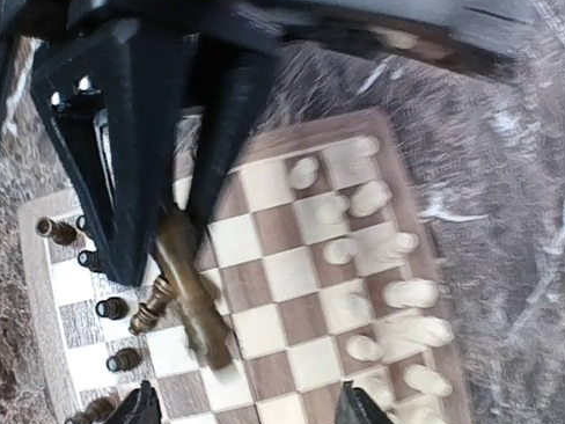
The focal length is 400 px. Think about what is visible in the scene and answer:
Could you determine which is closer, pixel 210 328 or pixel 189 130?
pixel 210 328

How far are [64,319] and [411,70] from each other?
343 millimetres

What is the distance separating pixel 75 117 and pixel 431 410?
25.9 centimetres

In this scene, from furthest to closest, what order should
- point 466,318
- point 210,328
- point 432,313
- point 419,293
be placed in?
point 466,318 → point 432,313 → point 419,293 → point 210,328

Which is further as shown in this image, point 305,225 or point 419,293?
point 305,225

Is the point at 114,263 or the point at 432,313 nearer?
the point at 114,263

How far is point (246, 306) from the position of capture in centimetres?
24.9

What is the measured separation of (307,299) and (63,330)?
0.170 meters

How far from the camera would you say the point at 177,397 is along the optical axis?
23.3 centimetres

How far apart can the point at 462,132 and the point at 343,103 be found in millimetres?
108

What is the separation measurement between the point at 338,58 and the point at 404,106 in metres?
0.069

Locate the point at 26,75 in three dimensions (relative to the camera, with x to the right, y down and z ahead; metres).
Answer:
(-0.240, -0.130, 0.305)

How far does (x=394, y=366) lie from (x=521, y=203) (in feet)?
0.596

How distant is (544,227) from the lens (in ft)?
0.987

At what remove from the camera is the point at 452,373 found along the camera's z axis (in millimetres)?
248

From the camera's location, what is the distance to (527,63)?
33.9 cm

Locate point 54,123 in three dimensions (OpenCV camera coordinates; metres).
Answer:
(-0.074, -0.029, 0.113)

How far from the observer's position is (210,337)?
0.362 feet

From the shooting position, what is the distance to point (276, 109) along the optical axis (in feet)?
1.012

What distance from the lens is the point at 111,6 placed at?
77mm

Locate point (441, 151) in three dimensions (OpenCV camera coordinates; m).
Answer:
(0.132, -0.050, 0.310)

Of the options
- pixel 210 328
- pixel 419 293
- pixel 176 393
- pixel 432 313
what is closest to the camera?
pixel 210 328

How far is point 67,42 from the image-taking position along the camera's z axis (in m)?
0.098
